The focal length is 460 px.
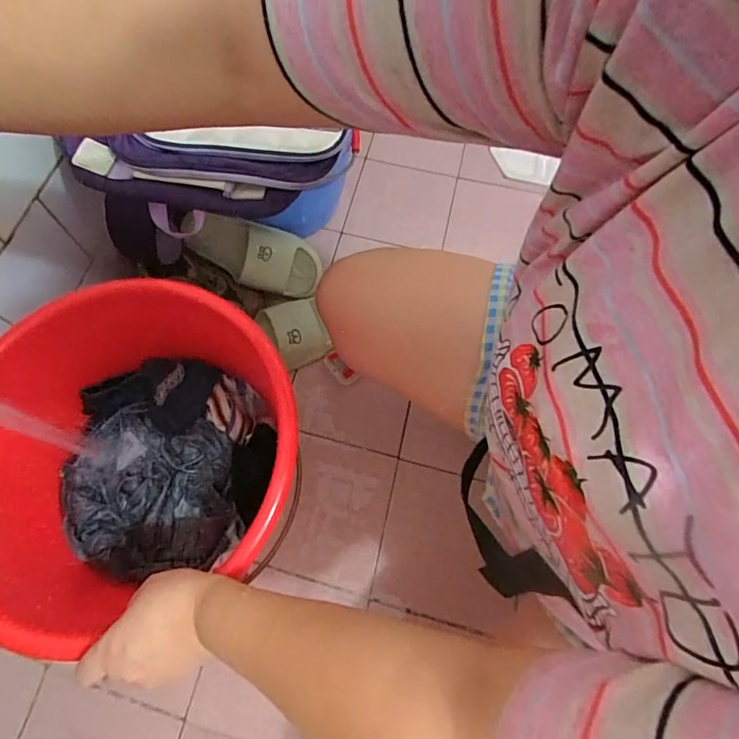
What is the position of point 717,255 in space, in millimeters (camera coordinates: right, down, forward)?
(129, -43, 181)

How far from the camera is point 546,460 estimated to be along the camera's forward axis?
24.5 centimetres

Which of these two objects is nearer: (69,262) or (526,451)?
(526,451)

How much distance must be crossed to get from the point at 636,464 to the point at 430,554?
570mm

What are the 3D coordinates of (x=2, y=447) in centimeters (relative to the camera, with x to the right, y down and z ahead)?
(-40.2, 8.4, 48.5)

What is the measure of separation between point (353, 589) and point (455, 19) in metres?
0.69

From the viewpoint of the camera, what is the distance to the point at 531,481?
0.901 feet

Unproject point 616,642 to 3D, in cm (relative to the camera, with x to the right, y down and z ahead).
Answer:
(10.9, 12.1, 22.9)

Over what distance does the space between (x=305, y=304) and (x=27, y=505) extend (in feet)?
1.57

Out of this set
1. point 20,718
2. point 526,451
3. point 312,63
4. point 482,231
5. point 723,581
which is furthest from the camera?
point 482,231

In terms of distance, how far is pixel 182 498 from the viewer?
1.918 ft

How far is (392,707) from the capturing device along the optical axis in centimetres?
23.7

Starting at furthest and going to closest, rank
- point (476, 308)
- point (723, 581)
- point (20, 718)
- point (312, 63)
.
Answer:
point (20, 718), point (476, 308), point (312, 63), point (723, 581)

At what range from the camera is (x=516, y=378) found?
0.884ft

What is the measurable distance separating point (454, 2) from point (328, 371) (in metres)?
0.63

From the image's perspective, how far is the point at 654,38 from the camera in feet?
0.52

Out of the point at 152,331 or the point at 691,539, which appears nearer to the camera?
the point at 691,539

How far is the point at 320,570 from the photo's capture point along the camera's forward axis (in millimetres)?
703

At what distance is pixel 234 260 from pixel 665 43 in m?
0.74

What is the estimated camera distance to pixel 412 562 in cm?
71.8

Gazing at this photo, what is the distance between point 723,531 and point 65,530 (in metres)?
0.63

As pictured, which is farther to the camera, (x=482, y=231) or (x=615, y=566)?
(x=482, y=231)

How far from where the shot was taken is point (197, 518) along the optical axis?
1.870ft
